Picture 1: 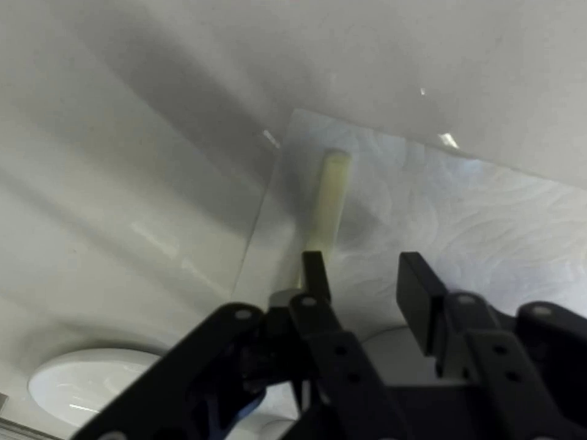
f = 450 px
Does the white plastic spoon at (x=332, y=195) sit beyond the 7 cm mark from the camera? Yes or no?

Yes

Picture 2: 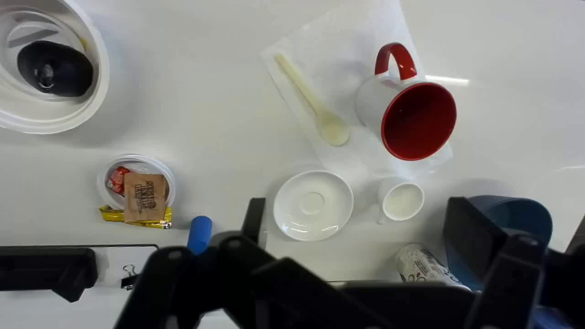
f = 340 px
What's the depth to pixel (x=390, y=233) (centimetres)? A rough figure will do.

56 cm

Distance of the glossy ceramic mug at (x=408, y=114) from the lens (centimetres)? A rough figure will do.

43 cm

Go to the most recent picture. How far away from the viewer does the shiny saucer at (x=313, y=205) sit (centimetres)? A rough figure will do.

51 cm

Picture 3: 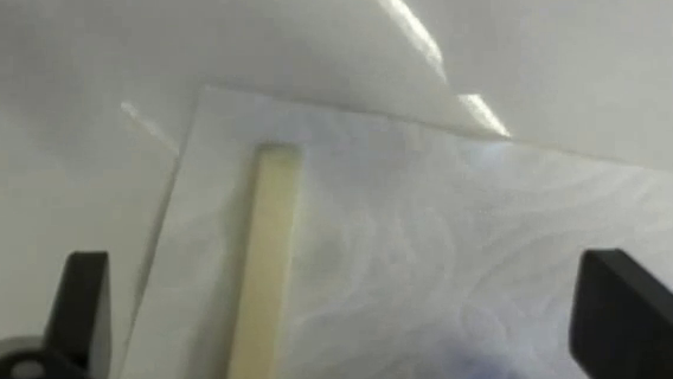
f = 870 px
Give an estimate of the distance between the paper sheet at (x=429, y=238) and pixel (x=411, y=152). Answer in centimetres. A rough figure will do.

3 cm

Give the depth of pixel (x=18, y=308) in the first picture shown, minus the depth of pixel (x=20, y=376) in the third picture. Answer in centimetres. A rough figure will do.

13 cm

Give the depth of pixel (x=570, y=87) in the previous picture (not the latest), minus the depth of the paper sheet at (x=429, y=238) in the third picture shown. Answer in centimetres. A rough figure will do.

29 cm

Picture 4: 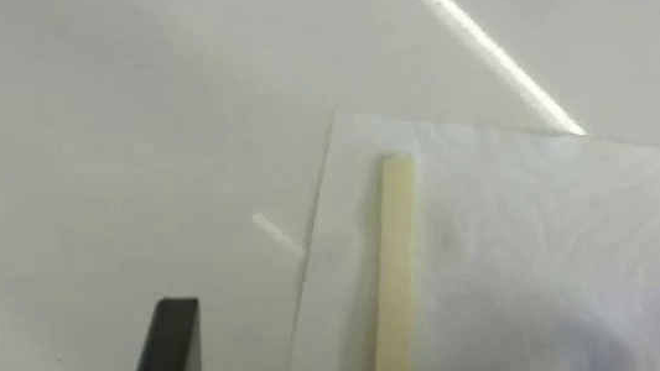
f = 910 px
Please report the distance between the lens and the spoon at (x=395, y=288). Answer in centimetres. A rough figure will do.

28 cm

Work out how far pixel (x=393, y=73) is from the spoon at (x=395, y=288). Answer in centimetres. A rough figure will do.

7 cm

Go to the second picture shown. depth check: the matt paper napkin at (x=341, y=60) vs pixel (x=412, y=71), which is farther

The matt paper napkin at (x=341, y=60)

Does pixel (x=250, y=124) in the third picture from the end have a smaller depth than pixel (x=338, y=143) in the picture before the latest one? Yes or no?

No

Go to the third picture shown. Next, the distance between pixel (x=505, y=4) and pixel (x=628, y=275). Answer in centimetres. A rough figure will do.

5 cm

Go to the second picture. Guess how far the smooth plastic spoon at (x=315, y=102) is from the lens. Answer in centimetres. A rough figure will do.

44 cm

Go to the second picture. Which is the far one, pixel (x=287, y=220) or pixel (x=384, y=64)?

Pixel (x=287, y=220)

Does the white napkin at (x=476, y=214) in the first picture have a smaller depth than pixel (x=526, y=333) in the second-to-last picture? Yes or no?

Yes

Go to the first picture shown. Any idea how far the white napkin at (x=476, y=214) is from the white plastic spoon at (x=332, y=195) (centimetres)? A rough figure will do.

6 cm

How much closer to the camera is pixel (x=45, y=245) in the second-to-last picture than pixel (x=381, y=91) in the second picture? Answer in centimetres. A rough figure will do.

19 cm

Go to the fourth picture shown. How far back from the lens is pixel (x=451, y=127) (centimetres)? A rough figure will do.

25 cm

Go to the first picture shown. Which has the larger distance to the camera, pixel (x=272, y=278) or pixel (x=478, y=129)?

Pixel (x=272, y=278)

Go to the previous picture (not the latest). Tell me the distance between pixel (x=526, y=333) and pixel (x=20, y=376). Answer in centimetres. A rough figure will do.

15 cm

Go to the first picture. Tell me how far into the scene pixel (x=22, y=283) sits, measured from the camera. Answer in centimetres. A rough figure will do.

22 cm

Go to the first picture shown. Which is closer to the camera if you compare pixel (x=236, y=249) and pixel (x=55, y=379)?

Pixel (x=236, y=249)

